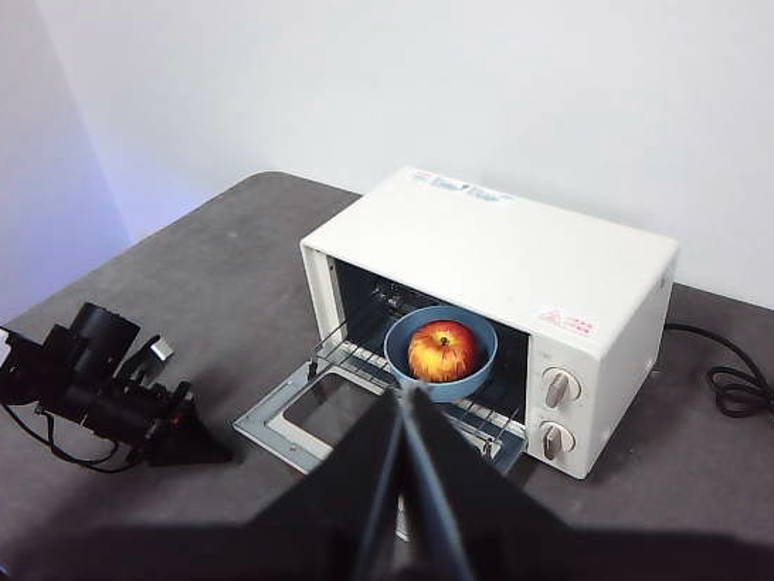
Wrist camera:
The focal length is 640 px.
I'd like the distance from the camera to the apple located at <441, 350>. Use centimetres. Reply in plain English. The range from the camera to the apple located at <441, 350> is 64.6 cm.
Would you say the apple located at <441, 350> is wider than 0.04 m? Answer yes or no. yes
